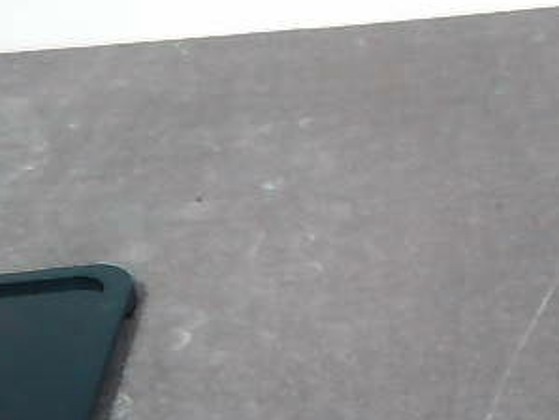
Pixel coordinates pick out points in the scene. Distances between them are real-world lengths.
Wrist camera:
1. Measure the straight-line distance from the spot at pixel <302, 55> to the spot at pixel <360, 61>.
4.8 cm.
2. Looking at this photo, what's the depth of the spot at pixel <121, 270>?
39.7 cm.
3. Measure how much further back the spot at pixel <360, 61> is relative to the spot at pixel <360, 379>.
31.3 cm.
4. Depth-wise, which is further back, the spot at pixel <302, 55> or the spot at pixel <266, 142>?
The spot at pixel <302, 55>.
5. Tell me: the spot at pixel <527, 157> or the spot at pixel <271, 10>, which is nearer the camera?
The spot at pixel <527, 157>.
